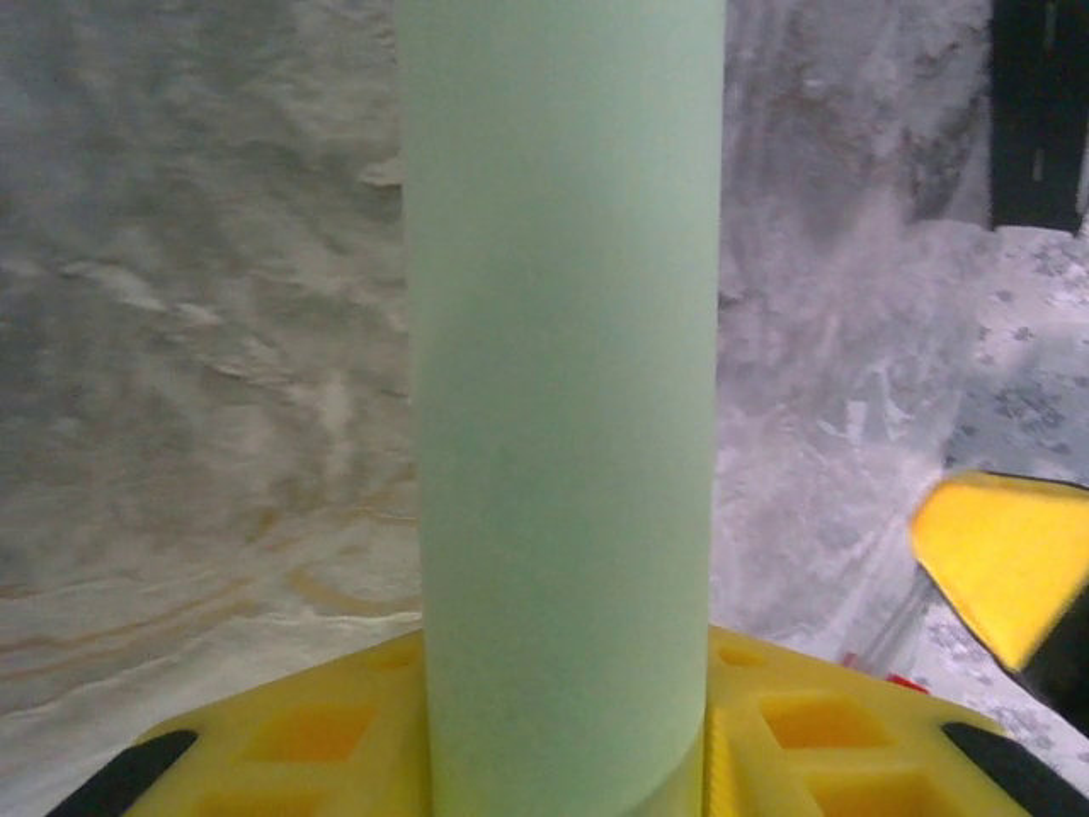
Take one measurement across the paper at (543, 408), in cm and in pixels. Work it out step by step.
Actual span ≈ 2.6 cm
Edge pixels: (416, 408), (713, 408)
Apparent span = 713 - 416 = 297 px
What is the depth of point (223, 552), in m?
0.093
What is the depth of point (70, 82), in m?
0.067
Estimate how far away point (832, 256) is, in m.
0.226
